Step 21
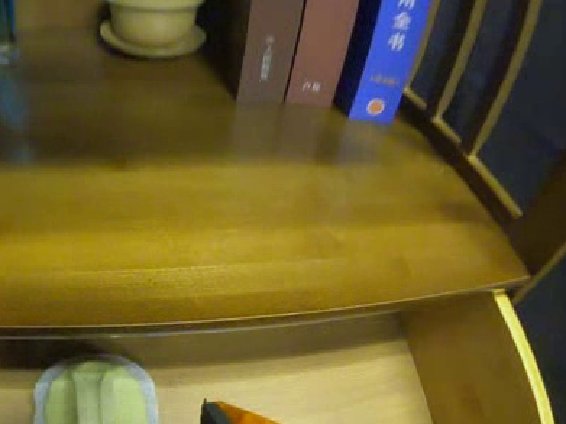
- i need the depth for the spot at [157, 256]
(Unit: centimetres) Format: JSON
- {"value_cm": 20.9}
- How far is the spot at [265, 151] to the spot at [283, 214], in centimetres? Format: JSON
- {"value_cm": 6.2}
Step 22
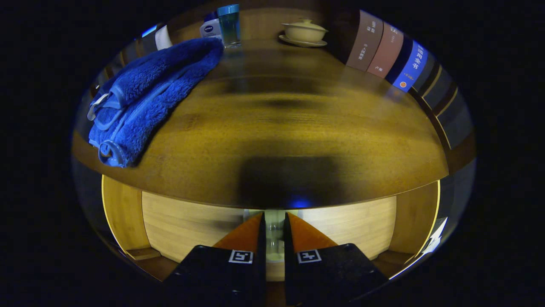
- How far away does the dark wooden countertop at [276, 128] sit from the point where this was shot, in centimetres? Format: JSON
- {"value_cm": 8.2}
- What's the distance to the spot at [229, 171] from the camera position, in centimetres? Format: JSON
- {"value_cm": 7.1}
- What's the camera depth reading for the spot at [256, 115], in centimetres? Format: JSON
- {"value_cm": 8.6}
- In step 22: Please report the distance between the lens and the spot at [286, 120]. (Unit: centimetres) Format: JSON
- {"value_cm": 8.5}
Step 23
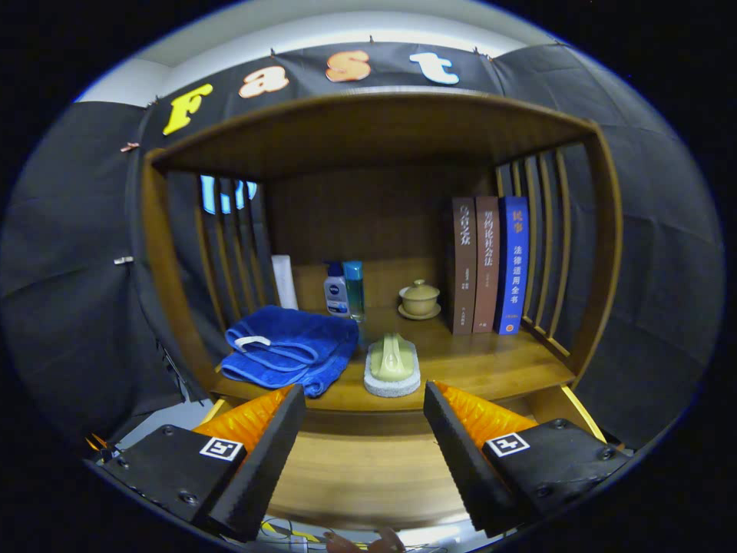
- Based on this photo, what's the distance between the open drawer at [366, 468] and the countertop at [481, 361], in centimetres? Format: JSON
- {"value_cm": 24.9}
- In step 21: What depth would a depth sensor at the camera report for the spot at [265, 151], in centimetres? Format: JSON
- {"value_cm": 29.5}
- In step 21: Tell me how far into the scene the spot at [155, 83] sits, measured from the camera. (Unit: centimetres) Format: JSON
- {"value_cm": 33.5}
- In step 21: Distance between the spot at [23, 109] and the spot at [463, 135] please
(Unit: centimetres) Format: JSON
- {"value_cm": 31.4}
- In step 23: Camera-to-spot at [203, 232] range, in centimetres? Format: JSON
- {"value_cm": 30.9}
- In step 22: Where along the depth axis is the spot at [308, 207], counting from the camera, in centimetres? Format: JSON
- {"value_cm": 6.3}
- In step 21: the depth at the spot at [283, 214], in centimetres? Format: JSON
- {"value_cm": 25.4}
